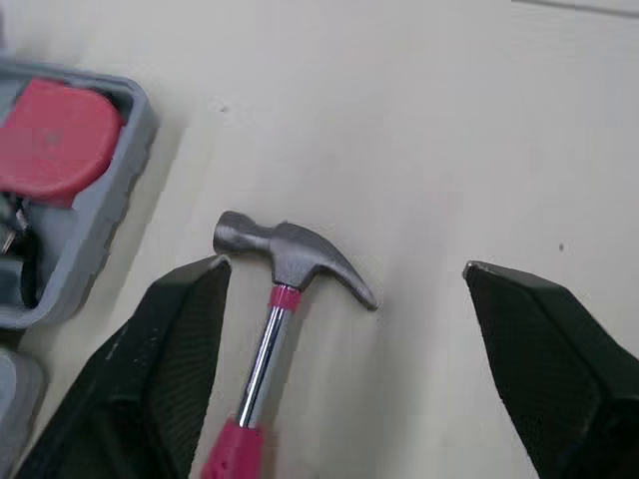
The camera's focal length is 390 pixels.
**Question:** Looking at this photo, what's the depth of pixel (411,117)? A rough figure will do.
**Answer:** 0.19 m

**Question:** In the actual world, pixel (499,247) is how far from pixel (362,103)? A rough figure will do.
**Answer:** 0.09 m

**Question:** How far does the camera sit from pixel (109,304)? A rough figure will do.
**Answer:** 0.16 m

